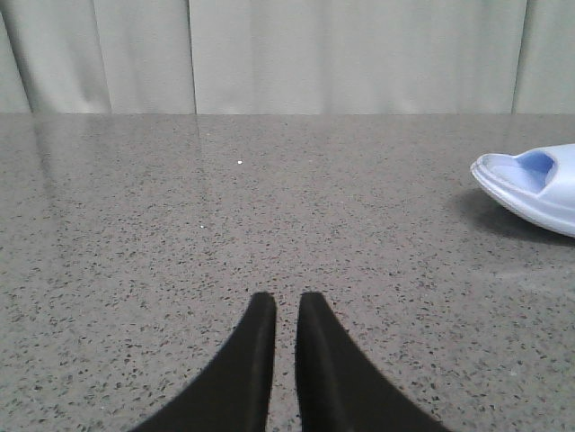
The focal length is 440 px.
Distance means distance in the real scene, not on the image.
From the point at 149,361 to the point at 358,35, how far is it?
491 mm

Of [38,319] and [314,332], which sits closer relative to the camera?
[314,332]

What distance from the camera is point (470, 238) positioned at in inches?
12.21

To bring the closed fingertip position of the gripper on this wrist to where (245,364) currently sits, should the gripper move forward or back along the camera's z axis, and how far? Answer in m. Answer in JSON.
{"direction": "back", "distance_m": 0.038}

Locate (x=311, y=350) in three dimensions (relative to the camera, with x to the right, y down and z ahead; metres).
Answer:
(0.005, 0.030, 0.088)

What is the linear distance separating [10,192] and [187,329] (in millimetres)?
257

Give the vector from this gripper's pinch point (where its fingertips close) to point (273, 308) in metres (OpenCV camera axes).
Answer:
(-0.003, -0.008, -0.015)

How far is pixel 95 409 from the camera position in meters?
0.186

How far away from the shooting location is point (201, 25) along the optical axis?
0.561 metres

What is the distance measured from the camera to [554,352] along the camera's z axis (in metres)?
0.213

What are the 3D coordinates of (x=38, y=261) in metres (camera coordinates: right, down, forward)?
(-0.161, 0.041, 0.288)

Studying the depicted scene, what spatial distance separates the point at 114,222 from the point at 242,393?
29.3 centimetres

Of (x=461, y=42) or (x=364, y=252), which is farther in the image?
(x=461, y=42)

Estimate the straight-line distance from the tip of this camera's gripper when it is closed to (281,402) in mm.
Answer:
90

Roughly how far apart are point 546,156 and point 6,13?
62.0 centimetres

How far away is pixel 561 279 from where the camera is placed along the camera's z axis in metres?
0.265

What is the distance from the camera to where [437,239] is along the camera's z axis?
1.012ft

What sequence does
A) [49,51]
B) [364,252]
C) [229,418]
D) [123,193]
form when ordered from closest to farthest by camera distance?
[229,418] → [364,252] → [123,193] → [49,51]

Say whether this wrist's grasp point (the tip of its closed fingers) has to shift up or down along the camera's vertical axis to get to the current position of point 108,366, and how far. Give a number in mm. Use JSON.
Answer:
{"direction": "down", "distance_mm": 45}

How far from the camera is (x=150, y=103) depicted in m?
0.608

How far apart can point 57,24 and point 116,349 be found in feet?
1.608

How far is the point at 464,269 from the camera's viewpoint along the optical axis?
27.6 centimetres

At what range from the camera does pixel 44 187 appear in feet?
1.303

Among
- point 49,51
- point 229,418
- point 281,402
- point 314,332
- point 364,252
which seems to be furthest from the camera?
point 49,51

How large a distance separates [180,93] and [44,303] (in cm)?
40.5

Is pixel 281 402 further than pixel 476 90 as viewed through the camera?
No

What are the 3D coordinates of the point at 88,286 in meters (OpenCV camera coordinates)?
(-0.117, 0.052, 0.262)
